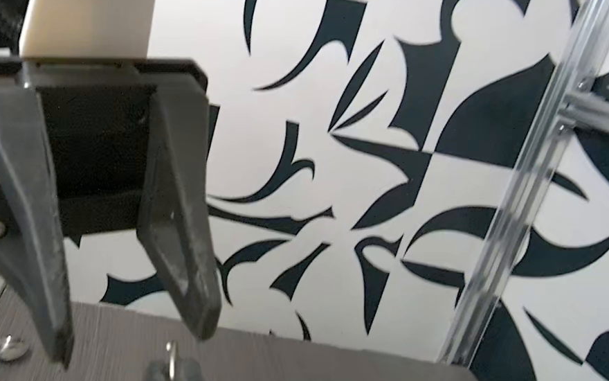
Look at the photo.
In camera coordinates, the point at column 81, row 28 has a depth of 15cm.
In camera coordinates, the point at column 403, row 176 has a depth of 78cm.
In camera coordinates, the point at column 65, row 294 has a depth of 11cm.
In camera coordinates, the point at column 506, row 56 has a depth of 75cm.
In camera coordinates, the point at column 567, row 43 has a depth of 77cm.
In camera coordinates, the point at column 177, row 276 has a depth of 15cm.
